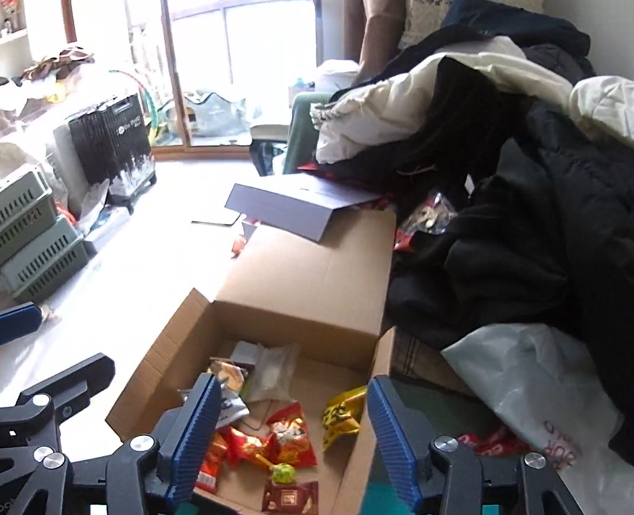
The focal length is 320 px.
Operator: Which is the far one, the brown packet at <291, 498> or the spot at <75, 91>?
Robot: The spot at <75, 91>
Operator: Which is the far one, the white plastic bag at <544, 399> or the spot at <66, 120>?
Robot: The spot at <66, 120>
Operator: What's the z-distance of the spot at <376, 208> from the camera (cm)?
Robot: 59.4 centimeters
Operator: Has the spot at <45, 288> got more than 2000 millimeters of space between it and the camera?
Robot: No
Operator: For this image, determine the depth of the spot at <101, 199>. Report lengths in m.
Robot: 1.409 meters
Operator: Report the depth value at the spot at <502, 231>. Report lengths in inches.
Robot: 11.6 inches
